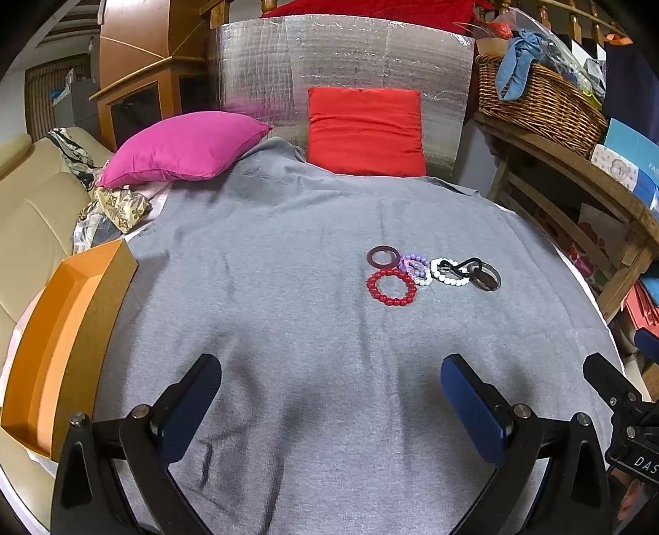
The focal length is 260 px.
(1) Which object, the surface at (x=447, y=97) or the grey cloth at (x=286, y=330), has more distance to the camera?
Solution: The surface at (x=447, y=97)
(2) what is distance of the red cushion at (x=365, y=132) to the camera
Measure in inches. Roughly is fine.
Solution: Roughly 30 in
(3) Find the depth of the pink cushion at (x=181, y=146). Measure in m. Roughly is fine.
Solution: Roughly 0.43 m
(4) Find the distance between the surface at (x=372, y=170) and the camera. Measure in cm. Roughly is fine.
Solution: Roughly 75 cm
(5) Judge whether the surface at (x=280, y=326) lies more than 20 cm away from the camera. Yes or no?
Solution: Yes
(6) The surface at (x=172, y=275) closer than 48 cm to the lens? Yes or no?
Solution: Yes
